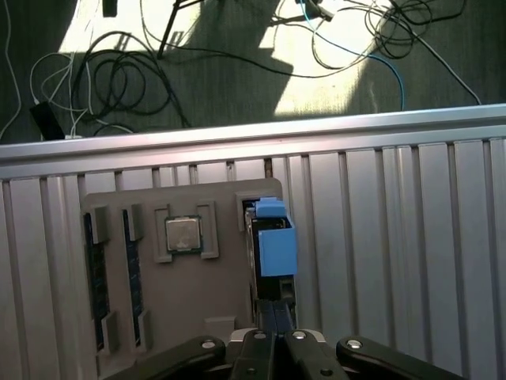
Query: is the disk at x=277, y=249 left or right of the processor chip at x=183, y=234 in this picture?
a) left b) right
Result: b
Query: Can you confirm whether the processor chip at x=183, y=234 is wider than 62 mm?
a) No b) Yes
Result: a
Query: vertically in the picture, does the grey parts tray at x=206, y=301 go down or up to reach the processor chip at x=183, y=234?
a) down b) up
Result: b
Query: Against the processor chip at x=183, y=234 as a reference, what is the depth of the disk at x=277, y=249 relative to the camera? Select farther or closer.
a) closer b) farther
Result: a
